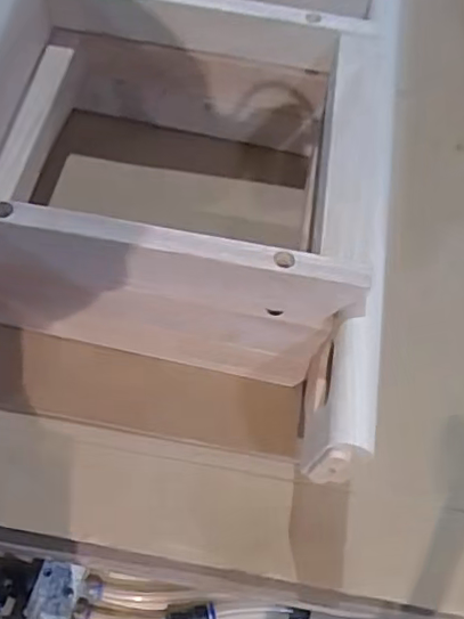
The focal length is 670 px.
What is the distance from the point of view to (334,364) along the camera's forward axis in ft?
1.521

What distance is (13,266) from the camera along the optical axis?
0.475m

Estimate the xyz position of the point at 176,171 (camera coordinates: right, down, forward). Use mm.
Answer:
(-55, -132, 659)

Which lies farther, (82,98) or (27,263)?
(82,98)

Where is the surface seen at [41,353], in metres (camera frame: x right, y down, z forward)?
(-0.157, 0.036, 0.539)

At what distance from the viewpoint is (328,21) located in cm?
59.0

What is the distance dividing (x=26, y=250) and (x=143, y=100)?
0.265 m

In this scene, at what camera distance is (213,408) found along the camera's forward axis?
54.9cm

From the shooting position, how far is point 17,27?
1.760 ft

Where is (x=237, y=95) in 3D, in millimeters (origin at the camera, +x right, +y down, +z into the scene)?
(4, -197, 647)

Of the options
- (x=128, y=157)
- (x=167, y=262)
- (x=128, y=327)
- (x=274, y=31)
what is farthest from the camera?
(x=128, y=157)

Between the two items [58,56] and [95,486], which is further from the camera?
[58,56]

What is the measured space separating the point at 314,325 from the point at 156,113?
310 mm

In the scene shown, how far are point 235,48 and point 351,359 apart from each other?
1.014ft

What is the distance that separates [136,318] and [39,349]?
9.4cm

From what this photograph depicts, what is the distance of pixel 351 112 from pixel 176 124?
0.697 feet

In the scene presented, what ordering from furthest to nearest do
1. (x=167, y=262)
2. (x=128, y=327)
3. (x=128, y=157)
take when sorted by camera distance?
(x=128, y=157) → (x=128, y=327) → (x=167, y=262)

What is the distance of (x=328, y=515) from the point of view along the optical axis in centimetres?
48.9

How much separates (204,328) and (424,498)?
0.211 metres

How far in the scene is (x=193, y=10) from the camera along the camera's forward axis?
0.578 meters

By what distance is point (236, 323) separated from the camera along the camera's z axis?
0.493 m

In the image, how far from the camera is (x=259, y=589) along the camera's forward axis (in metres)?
0.460

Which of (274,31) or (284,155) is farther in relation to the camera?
(284,155)
